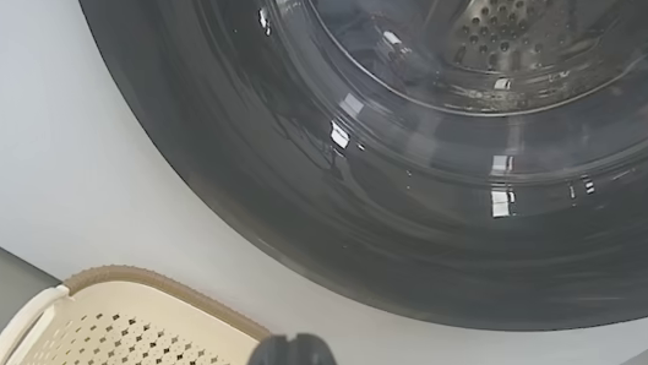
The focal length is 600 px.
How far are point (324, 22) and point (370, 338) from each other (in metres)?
0.259

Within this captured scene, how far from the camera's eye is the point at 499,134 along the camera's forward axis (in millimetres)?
373

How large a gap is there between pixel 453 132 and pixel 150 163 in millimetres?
209

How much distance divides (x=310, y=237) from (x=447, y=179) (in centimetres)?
9.3

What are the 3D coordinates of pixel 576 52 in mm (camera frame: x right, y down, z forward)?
(142, -72, 345)

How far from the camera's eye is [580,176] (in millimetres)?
358

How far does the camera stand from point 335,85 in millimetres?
371

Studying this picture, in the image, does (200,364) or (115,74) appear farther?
(200,364)

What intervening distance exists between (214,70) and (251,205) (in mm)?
87

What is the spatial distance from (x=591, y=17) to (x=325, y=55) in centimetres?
14.6

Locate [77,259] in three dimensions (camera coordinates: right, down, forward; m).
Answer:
(-0.205, 0.065, 0.496)

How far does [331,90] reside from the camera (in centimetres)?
37.0

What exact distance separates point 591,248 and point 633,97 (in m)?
0.089

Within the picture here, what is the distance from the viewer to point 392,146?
0.378 m

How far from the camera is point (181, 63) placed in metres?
0.343

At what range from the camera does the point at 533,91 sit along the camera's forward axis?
1.187 ft

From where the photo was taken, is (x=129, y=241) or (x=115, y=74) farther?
(x=129, y=241)

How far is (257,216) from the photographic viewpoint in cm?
38.4

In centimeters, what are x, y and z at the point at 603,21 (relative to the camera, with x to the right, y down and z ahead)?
(15.0, -8.6, 33.2)

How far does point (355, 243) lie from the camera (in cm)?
38.0
